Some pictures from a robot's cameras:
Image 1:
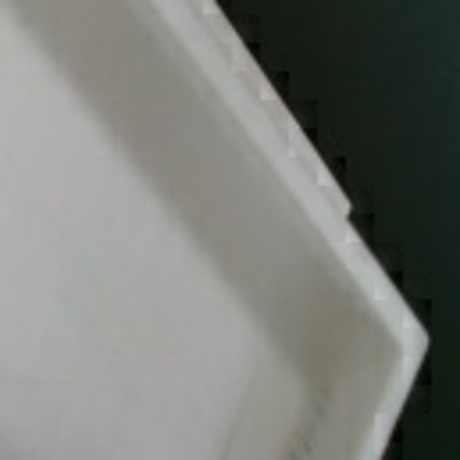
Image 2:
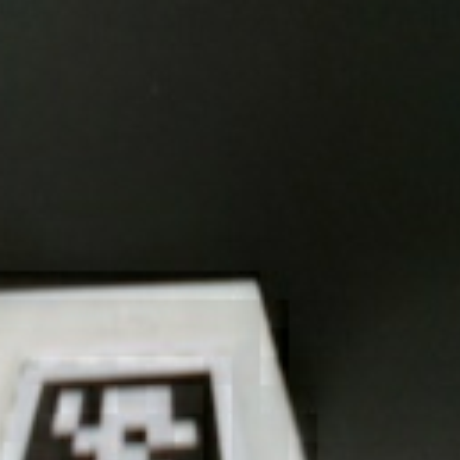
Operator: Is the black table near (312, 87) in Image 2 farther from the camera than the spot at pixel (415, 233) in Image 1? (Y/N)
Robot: N.
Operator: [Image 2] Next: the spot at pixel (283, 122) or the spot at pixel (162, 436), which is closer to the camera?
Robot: The spot at pixel (162, 436).
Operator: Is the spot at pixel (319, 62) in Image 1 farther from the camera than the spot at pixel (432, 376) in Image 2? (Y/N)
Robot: Y.
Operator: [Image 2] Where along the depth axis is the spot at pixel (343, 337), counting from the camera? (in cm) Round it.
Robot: 9 cm.
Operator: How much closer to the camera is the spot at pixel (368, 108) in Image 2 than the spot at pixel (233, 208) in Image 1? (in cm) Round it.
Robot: 11 cm.
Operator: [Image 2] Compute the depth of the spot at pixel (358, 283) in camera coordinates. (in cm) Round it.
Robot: 9 cm.
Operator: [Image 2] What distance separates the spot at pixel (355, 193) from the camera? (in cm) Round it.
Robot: 9 cm.
